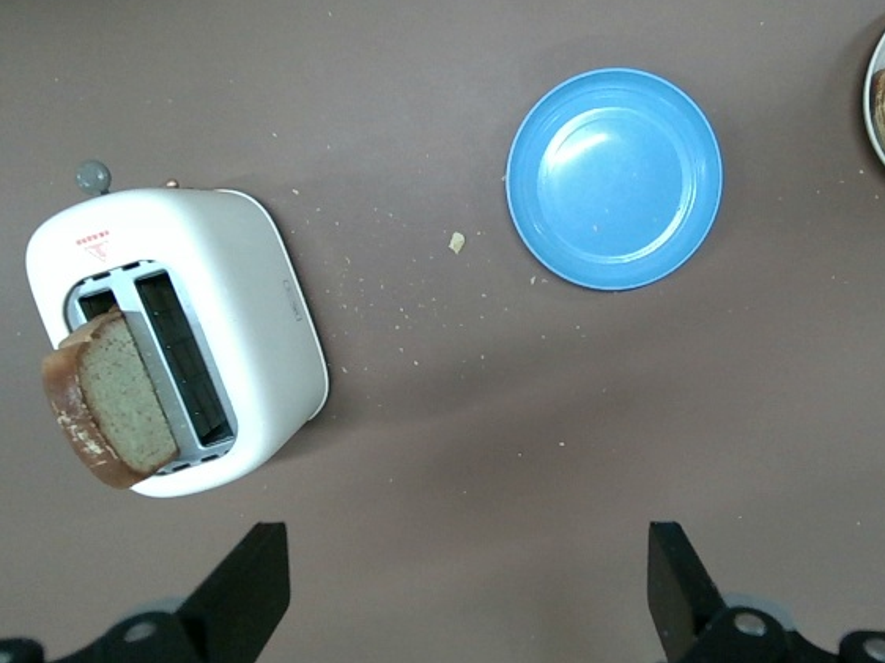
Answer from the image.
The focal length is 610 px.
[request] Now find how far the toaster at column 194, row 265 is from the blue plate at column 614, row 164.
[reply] 36.4 cm
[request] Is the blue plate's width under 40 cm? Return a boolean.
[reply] true
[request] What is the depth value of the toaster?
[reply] 41.9 cm
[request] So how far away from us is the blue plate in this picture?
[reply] 56.7 cm
